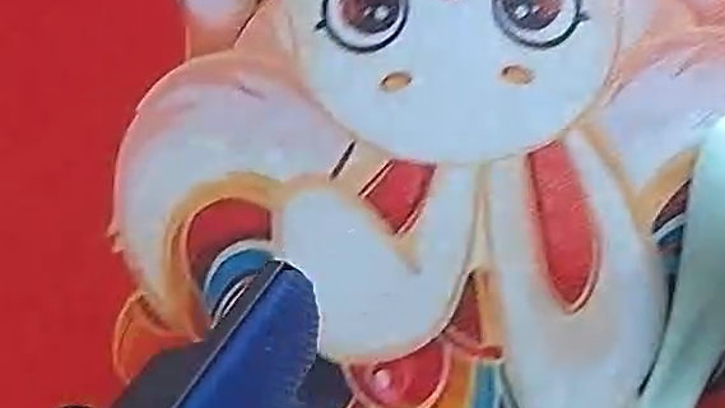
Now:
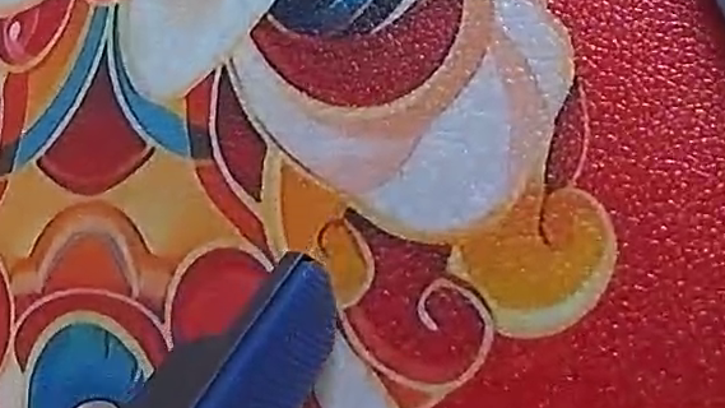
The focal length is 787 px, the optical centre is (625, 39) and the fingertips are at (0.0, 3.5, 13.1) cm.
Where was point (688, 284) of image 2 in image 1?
out of view
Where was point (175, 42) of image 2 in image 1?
[571, 398]
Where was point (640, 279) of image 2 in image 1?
out of view
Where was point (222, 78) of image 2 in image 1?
out of view
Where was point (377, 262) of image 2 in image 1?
out of view
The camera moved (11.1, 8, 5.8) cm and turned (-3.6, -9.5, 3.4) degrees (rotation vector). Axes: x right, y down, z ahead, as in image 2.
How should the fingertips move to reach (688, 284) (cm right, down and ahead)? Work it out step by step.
In image 1: out of view, so can't triangulate
Estimated depth ≈ 11.8 cm
Right of the camera = (x − centre x) × depth ÷ focal length = (688 − 625) × 11.8 ÷ 787 = 0.9 cm
Down from the camera = (y − centre y) × depth ÷ focal length = (284 − 39) × 11.8 ÷ 787 = 3.7 cm
From the fingertips = (right, down, depth) − fingertips = (0.9, 3.7, 11.8) − (0.0, 3.5, 13.1) = (0.9, 0.2, -1.3) cm
Is that point where the fingertips would close? yes
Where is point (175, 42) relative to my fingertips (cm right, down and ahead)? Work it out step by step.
In image 1: (571, 398)
Lens distortion: too large to triangulate
Estimated depth ≈ 13.6 cm
Right of the camera ≈ -8.8 cm
Down from the camera ≈ 0.1 cm
From the fingertips = (right, down, depth) − fingertips = (-8.8, 0.1, 13.6) − (0.0, 3.5, 13.1) = (-8.8, -3.4, 0.5) cm
Is that point where the fingertips would close? no
